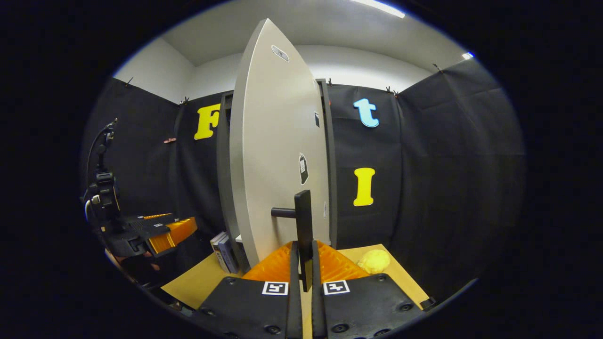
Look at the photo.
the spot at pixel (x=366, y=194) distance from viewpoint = 0.90 metres
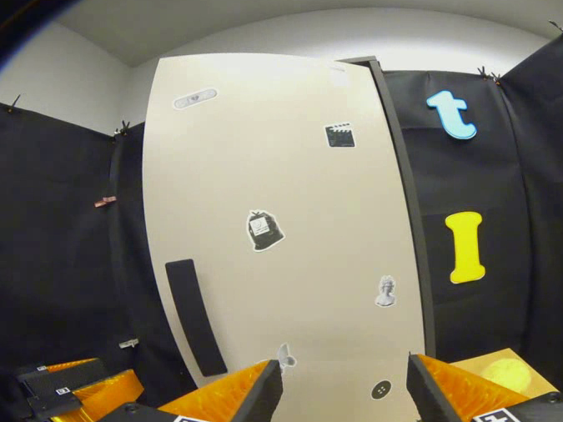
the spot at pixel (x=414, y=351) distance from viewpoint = 0.30 metres
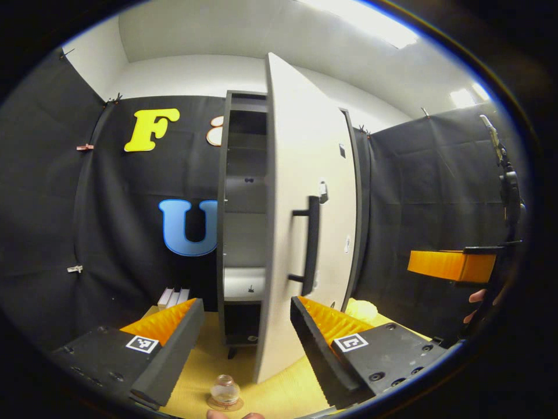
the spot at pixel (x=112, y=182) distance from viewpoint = 0.64 metres
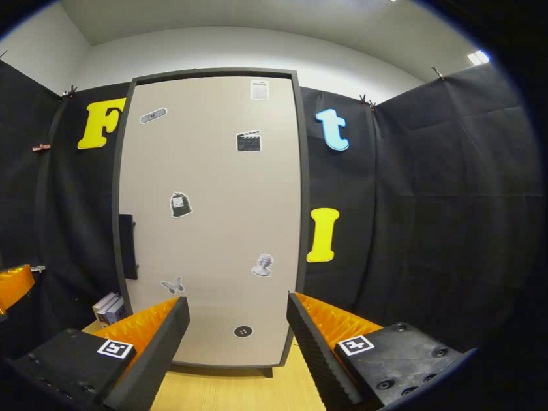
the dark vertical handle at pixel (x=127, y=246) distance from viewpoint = 0.29 metres
